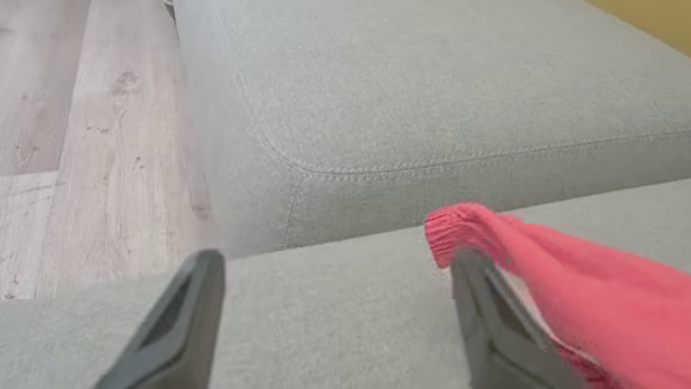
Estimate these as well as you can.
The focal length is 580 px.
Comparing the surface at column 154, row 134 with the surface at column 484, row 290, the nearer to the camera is the surface at column 484, row 290.
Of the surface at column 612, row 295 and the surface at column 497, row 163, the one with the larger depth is the surface at column 497, row 163.
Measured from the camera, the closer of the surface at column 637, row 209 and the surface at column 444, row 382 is the surface at column 444, row 382.
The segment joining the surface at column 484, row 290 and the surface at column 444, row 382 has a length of 16.2cm.
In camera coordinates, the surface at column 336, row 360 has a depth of 25.0cm.
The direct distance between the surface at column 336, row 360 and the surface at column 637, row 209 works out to 24.3cm.
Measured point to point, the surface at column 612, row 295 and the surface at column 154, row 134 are 107.6cm apart.
